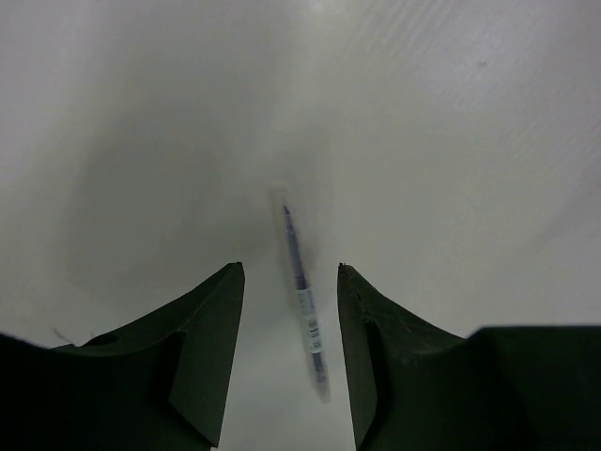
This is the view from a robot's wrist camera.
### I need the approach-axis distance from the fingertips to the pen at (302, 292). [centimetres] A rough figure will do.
2 cm

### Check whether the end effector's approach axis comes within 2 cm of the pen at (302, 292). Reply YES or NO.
NO

